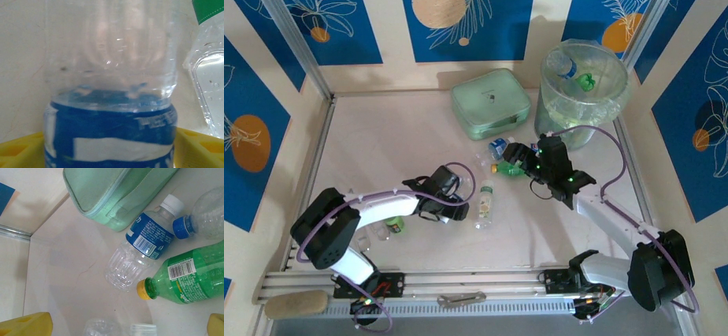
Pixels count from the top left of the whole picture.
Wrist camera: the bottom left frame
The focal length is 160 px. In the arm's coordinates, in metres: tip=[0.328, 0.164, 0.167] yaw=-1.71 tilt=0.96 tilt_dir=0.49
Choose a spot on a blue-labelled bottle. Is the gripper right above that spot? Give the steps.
Blue-labelled bottle: pixel (146, 238)
Going straight down, the gripper lands at: (204, 312)
Offset right in the image ≈ -0.048 m
Offset up in the image ≈ 0.098 m
Image right, in the arm's axes = (cos(yaw), sin(yaw)) = (cos(-1.71), sin(-1.71)) = (-0.139, -0.990)
Image up, in the arm's axes = (-sin(yaw), cos(yaw)) = (0.990, -0.139)
Move = offset right × image right + offset up × image up = -0.048 × (-0.139, -0.990) + 0.098 × (0.990, -0.139) = (0.104, 0.034) m
Target = tip + move = (0.328, 0.164) + (0.104, 0.034) = (0.432, 0.198) m
Distance to move = √(0.104² + 0.034²) = 0.109 m
Lined up (within 0.02 m)? 0.109 ≥ 0.02, so no
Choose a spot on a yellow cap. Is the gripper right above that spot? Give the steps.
Yellow cap: pixel (142, 289)
Going straight down, the gripper lands at: (204, 312)
Offset right in the image ≈ -0.067 m
Offset up in the image ≈ 0.031 m
Image right, in the arm's axes = (cos(yaw), sin(yaw)) = (cos(-1.71), sin(-1.71)) = (-0.139, -0.990)
Image up, in the arm's axes = (-sin(yaw), cos(yaw)) = (0.990, -0.139)
Move = offset right × image right + offset up × image up = -0.067 × (-0.139, -0.990) + 0.031 × (0.990, -0.139) = (0.040, 0.062) m
Target = tip + move = (0.328, 0.164) + (0.040, 0.062) = (0.368, 0.226) m
Distance to move = √(0.040² + 0.062²) = 0.074 m
Lined up (within 0.02 m)? 0.074 ≥ 0.02, so no
